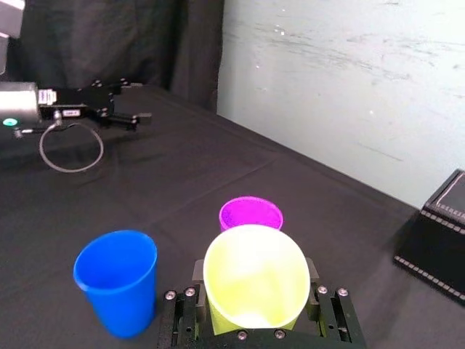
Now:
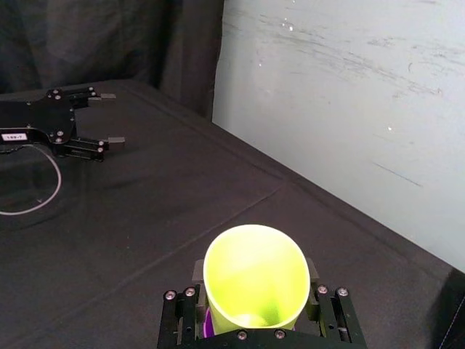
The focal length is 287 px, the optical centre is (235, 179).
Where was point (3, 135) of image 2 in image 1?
[63, 111]
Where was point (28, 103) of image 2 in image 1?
[79, 89]
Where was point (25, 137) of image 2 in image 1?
[78, 113]
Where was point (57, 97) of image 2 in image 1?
[99, 84]
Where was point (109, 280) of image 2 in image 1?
[145, 217]
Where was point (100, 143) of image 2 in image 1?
[133, 117]
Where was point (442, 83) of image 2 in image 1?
[409, 69]
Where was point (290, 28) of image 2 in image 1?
[282, 33]
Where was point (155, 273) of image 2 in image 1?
[179, 213]
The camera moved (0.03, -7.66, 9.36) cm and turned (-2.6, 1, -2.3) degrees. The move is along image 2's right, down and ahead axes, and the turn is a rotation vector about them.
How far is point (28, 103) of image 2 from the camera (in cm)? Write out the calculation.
In image 1: (79, 89)
Lens distortion: small
With the camera's turn undone = (79, 89) rotated by (2.6, -1, 2.3) degrees = (74, 67)
Parallax in x = 74 - 28 = 46 px
Pixels from centre = 74 - 235 = -161 px
Depth = (focal length * move right - pixels from centre * move ahead) / parallax = (287 * 0.03 - (-161) * 9.36) / 46 = (8.61 - (-1506.96)) / 46 = 1515.57 / 46 = 32.9 cm
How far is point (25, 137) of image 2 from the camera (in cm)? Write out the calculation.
In image 1: (78, 113)
Lens distortion: small
With the camera's turn undone = (78, 113) rotated by (2.6, -1, 2.3) degrees = (73, 92)
Parallax in x = 73 - 25 = 48 px
Pixels from centre = 73 - 235 = -162 px
Depth = (focal length * move right - pixels from centre * move ahead) / parallax = (287 * 0.03 - (-162) * 9.36) / 48 = (8.61 - (-1516.32)) / 48 = 1524.93 / 48 = 31.8 cm
